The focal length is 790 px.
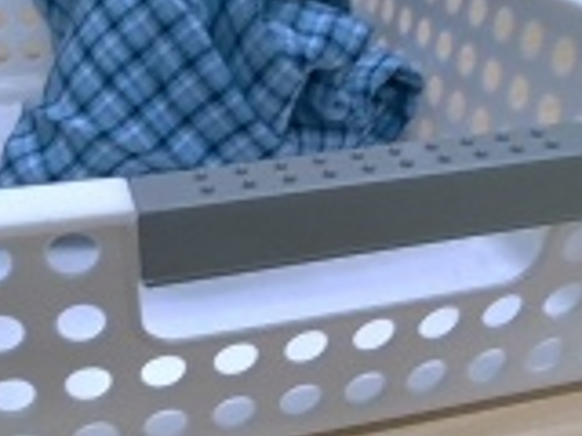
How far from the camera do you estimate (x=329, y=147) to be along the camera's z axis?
0.848 feet

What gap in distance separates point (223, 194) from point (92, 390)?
5.2cm

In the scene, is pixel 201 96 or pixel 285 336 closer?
pixel 285 336

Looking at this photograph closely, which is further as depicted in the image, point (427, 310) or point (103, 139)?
point (103, 139)

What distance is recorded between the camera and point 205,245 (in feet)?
0.386

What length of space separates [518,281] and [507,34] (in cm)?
9.6

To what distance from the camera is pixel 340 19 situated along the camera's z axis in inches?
8.89

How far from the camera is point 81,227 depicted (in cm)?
11.2

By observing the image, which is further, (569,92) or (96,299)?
(569,92)

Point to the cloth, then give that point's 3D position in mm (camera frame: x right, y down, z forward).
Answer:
[209,34], at (-22, -48, 206)

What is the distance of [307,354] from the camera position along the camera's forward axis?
15.4 cm

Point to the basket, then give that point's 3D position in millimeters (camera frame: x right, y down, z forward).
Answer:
(45, 361), at (-43, 25, 134)

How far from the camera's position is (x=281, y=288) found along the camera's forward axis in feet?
0.724

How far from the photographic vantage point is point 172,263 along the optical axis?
118 mm

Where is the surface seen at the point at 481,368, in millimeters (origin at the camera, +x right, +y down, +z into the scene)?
(40, 32, 173)

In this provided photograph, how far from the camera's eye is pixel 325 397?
0.163 metres

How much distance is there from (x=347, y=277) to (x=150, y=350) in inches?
3.73

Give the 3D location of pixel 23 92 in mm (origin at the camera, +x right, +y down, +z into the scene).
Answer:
(-118, -55, 337)

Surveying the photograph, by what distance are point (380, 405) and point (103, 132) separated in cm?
9.9
